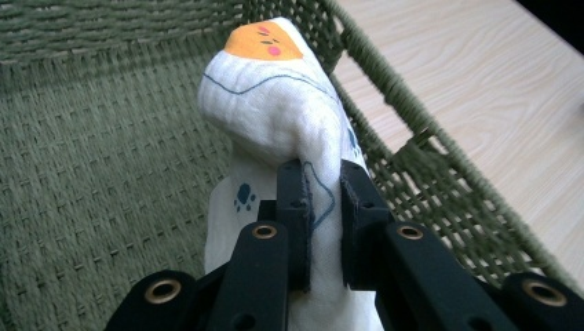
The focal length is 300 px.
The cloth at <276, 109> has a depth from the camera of 10 cm.
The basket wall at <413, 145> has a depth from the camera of 19 cm.
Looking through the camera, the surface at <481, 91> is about 39 cm away.
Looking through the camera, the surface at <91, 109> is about 25 cm away.
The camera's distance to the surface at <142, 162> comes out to 24 cm.
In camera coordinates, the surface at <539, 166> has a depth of 35 cm.
